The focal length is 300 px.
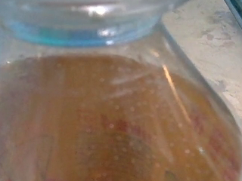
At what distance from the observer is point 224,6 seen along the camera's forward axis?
524mm

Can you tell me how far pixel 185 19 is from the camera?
46.6 centimetres

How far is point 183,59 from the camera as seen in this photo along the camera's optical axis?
14.40 inches

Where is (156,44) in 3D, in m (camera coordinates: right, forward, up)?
(0.045, 0.392, 0.060)

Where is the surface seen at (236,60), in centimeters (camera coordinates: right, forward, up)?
(13.6, 37.1, 3.5)

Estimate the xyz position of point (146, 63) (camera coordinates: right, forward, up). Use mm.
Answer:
(28, 340, 31)

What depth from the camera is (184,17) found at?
0.472m

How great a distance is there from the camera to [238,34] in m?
0.434

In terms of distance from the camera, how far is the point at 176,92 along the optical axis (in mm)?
295

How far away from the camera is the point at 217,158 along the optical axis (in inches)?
9.28

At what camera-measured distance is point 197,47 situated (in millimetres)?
393

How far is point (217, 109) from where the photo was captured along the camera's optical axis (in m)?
0.292
